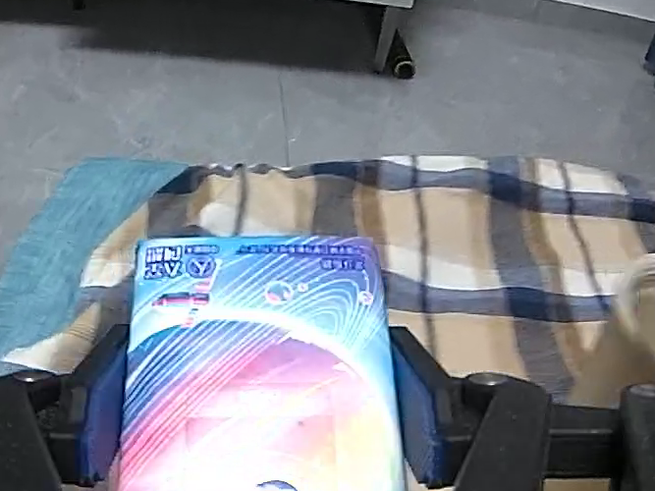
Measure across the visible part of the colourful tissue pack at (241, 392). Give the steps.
True span ~ 4.4 cm
Edge pixels: (124, 393), (396, 391)
Apparent span = sqrt((396 - 124)**2 + (393 - 391)**2) = 272 px
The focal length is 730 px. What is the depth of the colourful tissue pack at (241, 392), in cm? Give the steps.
Depth = focal length * true span / apparent span = 730 * 4.4 / 272 = 11.8 cm
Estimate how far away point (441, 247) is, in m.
0.34
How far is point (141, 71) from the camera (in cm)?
107.9
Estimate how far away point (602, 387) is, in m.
0.22
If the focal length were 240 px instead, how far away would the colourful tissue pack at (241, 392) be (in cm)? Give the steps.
Depth = focal length * true span / apparent span = 240 * 4.4 / 272 = 3.9 cm
